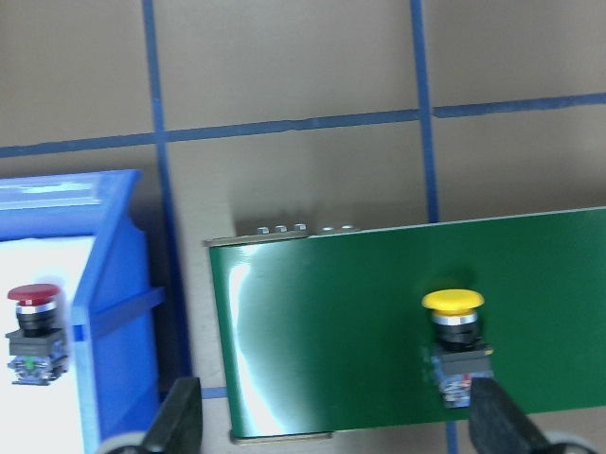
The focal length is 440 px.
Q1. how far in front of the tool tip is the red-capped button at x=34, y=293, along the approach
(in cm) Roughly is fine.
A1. 18

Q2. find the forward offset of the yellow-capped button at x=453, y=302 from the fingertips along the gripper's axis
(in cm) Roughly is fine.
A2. 16

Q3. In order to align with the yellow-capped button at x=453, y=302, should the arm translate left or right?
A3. right

